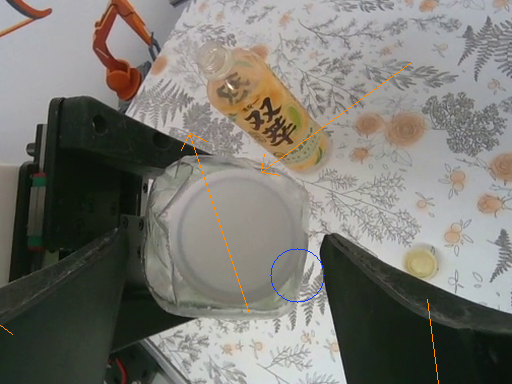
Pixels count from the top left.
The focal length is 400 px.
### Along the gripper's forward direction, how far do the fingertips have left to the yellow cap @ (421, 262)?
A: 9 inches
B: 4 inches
B

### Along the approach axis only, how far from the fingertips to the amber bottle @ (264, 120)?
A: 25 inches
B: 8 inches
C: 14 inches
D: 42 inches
B

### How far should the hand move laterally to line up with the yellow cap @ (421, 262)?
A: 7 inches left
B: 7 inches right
B

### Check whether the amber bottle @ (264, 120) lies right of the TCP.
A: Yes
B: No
A

